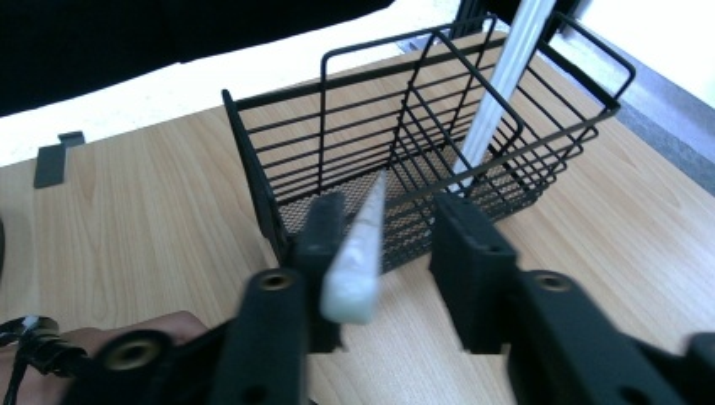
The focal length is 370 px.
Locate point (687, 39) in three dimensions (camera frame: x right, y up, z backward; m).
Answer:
(1.176, 0.578, -1.300)

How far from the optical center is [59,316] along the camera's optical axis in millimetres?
243

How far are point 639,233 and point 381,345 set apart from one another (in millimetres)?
243

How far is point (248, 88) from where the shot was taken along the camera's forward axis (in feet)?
4.25

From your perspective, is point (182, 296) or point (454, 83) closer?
point (182, 296)

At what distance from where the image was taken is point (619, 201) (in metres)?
0.33

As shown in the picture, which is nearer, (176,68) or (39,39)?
(39,39)

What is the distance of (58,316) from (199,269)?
0.09 m

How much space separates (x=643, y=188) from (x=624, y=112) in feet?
4.34

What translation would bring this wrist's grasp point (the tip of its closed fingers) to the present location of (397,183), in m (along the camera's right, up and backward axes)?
(0.026, 0.023, -0.203)

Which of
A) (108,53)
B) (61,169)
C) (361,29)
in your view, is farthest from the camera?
(361,29)

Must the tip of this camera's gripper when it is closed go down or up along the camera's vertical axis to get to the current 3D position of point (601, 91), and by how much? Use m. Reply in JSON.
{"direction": "up", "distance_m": 0.070}

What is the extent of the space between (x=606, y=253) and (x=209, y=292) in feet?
1.02

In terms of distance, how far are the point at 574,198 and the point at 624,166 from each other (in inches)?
3.06

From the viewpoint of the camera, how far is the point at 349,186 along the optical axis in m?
0.31

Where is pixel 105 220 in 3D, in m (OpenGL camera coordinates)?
(-0.196, -0.014, -0.284)

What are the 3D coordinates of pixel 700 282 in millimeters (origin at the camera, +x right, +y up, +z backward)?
(271, -64, -287)

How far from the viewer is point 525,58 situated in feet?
0.75

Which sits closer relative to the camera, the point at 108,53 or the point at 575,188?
the point at 575,188

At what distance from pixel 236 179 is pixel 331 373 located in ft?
0.57

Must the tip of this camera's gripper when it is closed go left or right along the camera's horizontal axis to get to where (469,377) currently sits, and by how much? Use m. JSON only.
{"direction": "right", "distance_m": 0.065}

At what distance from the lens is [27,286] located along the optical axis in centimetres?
25.2

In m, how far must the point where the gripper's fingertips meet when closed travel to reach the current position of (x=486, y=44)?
0.17

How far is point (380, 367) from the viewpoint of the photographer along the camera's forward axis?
239 mm

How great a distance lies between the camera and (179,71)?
4.275 ft

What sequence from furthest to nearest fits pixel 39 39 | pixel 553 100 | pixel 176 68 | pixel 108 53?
pixel 176 68, pixel 108 53, pixel 39 39, pixel 553 100

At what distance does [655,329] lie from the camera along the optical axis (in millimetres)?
264
